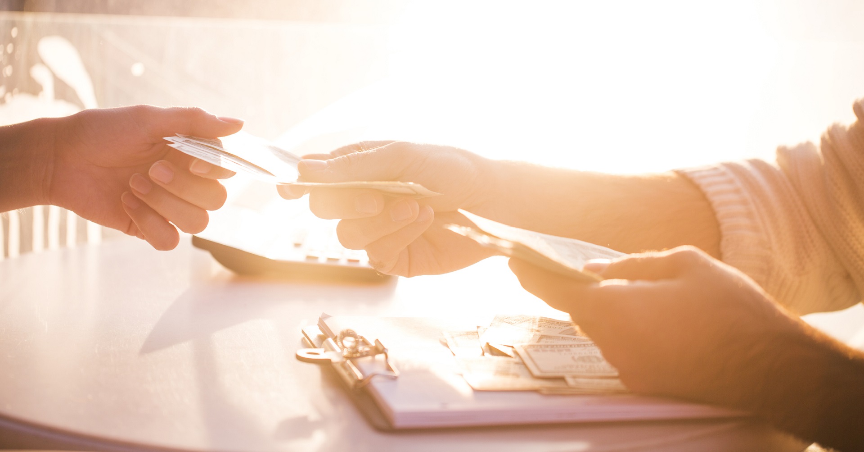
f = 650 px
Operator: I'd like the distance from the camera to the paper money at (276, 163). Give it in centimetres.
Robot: 43.7
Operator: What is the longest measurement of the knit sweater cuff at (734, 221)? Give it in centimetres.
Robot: 9.7
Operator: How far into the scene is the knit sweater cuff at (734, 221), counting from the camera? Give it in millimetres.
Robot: 485
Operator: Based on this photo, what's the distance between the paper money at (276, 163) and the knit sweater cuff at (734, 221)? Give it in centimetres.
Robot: 33.5
